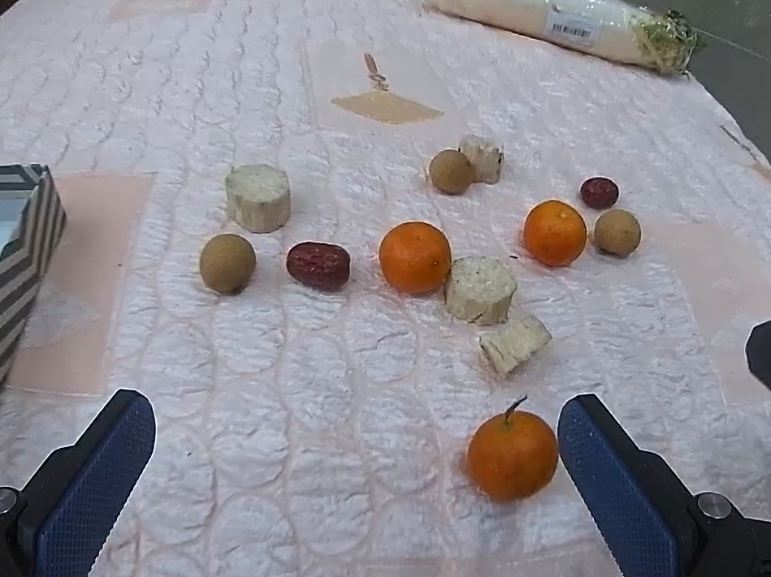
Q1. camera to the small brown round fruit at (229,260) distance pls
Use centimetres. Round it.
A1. It's 20cm away.

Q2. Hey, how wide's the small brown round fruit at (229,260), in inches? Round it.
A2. Looks like 1in.

